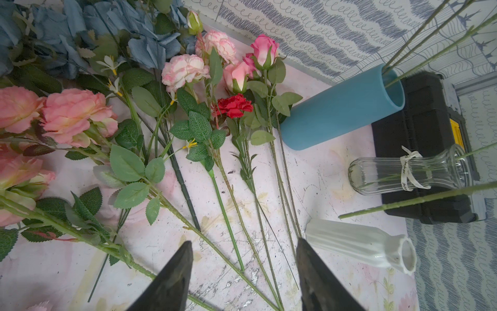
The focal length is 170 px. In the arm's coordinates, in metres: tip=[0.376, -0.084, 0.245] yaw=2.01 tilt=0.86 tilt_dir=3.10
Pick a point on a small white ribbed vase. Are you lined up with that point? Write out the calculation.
Small white ribbed vase: at (361, 242)
Where the gripper would land if it went straight down: (182, 220)
Offset right in the image ≈ 0.277 m
Offset up in the image ≈ -0.038 m
Image right, in the arm's axes = (cos(yaw), sin(yaw)) = (cos(2.01), sin(2.01)) = (-0.425, 0.905)
Image up, in the arm's axes = (-sin(yaw), cos(yaw)) = (-0.905, -0.425)
Move = offset right * image right + offset up * image up = 0.277 * (-0.425, 0.905) + (-0.038) * (-0.905, -0.425) = (-0.083, 0.267) m
New position = tip + move = (0.376, -0.084) + (-0.083, 0.267) = (0.293, 0.183) m
Distance to move = sqrt((-0.083)^2 + 0.267^2) = 0.280 m
Lined up (within 0.02 m)? 0.280 >= 0.02, so no
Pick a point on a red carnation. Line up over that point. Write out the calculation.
Red carnation: at (233, 105)
Where the gripper would land if it went straight down: (182, 220)
Offset right in the image ≈ 0.063 m
Offset up in the image ≈ 0.178 m
Image right, in the arm's axes = (cos(yaw), sin(yaw)) = (cos(2.01), sin(2.01)) = (-0.425, 0.905)
Image up, in the arm's axes = (-sin(yaw), cos(yaw)) = (-0.905, -0.425)
Move = offset right * image right + offset up * image up = 0.063 * (-0.425, 0.905) + 0.178 * (-0.905, -0.425) = (-0.188, -0.019) m
New position = tip + move = (0.376, -0.084) + (-0.188, -0.019) = (0.188, -0.103) m
Distance to move = sqrt((-0.188)^2 + (-0.019)^2) = 0.189 m
Already lined up (within 0.02 m)? 0.189 >= 0.02, so no
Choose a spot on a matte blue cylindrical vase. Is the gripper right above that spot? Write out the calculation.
Matte blue cylindrical vase: at (358, 101)
Where the gripper would land if it went straight down: (182, 220)
Offset right in the image ≈ 0.218 m
Offset up in the image ≈ 0.163 m
Image right, in the arm's axes = (cos(yaw), sin(yaw)) = (cos(2.01), sin(2.01)) = (-0.425, 0.905)
Image up, in the arm's axes = (-sin(yaw), cos(yaw)) = (-0.905, -0.425)
Move = offset right * image right + offset up * image up = 0.218 * (-0.425, 0.905) + 0.163 * (-0.905, -0.425) = (-0.240, 0.128) m
New position = tip + move = (0.376, -0.084) + (-0.240, 0.128) = (0.136, 0.044) m
Distance to move = sqrt((-0.240)^2 + 0.128^2) = 0.272 m
Lined up (within 0.02 m)? 0.272 >= 0.02, so no
